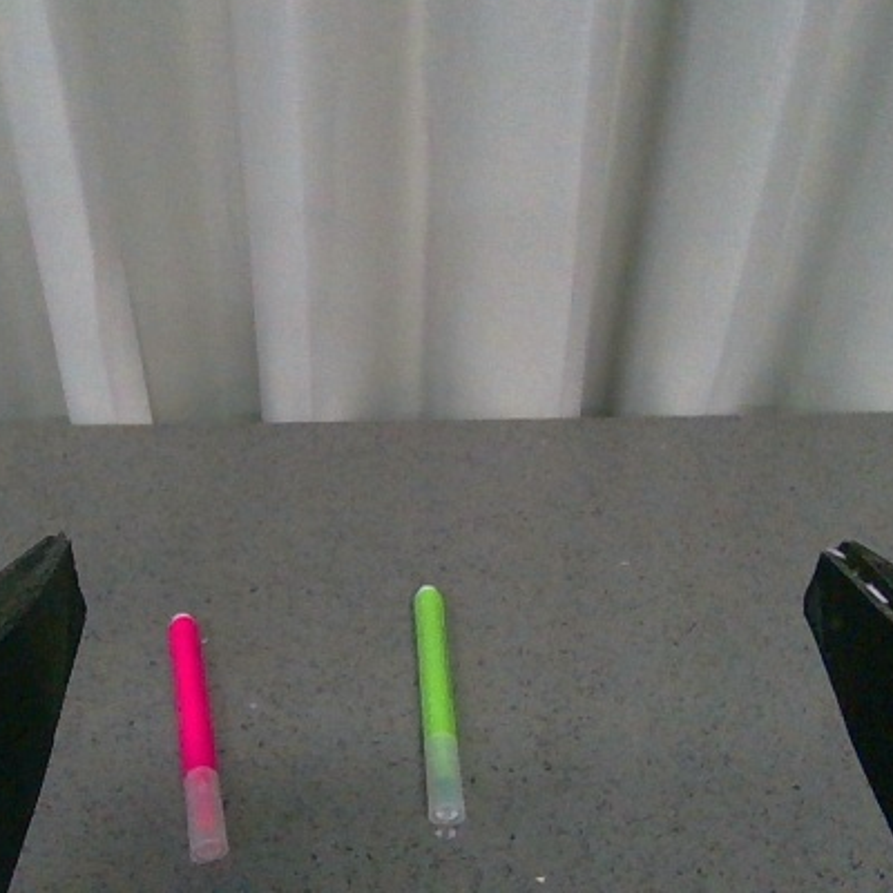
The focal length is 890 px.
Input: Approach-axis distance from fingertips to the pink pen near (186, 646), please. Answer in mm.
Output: About 241 mm along the axis.
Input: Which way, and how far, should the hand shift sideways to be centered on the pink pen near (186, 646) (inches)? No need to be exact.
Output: 4 in left to line up with the pink pen near (186, 646).
